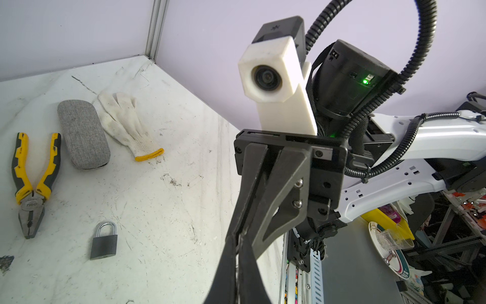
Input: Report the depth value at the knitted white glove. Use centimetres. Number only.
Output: 41.2
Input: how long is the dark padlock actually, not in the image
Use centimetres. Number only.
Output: 5.4
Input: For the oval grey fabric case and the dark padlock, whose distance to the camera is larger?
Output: oval grey fabric case
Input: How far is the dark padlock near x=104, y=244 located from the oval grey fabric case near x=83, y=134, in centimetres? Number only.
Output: 19.5
